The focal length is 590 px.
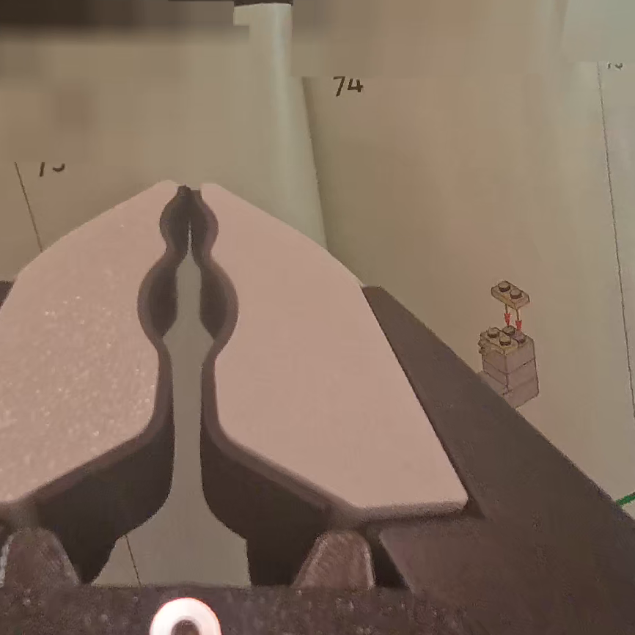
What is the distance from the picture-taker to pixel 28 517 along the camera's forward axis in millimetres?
61

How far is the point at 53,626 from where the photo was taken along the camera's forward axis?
5.0 centimetres

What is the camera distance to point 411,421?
80 millimetres

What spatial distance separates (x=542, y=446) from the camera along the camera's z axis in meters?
0.081

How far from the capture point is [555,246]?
204mm

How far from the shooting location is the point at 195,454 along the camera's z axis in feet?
0.580

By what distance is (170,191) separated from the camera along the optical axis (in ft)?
0.371

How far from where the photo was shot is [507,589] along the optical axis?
0.217ft
